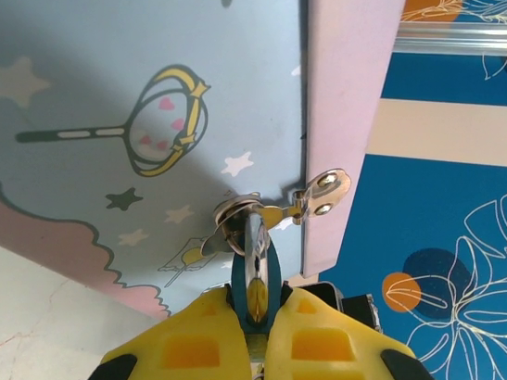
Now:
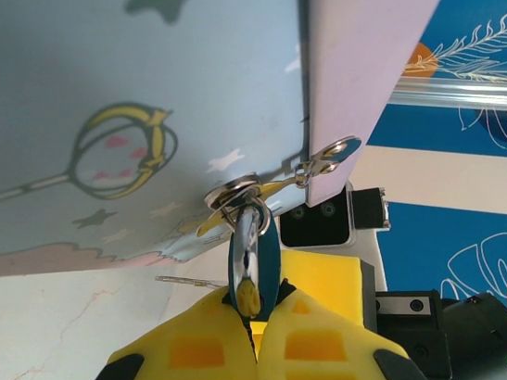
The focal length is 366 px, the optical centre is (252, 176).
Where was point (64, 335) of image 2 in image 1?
[53, 298]
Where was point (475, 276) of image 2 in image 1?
[492, 233]
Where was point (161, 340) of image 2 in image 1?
on the gripper
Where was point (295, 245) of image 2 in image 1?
hidden
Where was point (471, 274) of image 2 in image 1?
[488, 232]
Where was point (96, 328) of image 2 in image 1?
[91, 291]
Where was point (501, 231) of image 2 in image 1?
out of view
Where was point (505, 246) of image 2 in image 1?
out of view
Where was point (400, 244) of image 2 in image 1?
[415, 201]
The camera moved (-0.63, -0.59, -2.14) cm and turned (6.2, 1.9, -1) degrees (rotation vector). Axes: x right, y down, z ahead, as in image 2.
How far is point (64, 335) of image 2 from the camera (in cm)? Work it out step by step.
Same point in image 1: (53, 298)
Lens distortion: small
Corrected for the turn = (53, 298) rotated by (-6.2, -1.9, 1) degrees = (25, 343)
Parallax in x = 25 − 64 = -39 px
Pixels from centre = 25 − 252 = -227 px
Depth = (focal length × move right − pixels from centre × move ahead) ÷ parallax = (366 × (-0.63) − (-227) × (-2.14)) ÷ (-39) = (-230.58 − 485.78) ÷ (-39) = -716.36 ÷ (-39) = 18.4 cm
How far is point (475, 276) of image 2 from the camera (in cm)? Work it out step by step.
Same point in image 1: (492, 233)
Lens distortion: small
Corrected for the turn = (492, 233) rotated by (-6.2, -1.9, 1) degrees = (479, 277)
Parallax in x = 479 − 475 = 4 px, too small to triangulate
Depth by eye ≈ 60.9 cm
